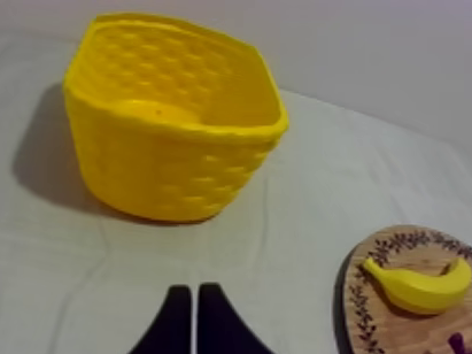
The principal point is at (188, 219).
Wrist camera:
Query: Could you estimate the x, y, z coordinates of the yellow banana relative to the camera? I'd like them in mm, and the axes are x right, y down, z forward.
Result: (223, 70, 374)
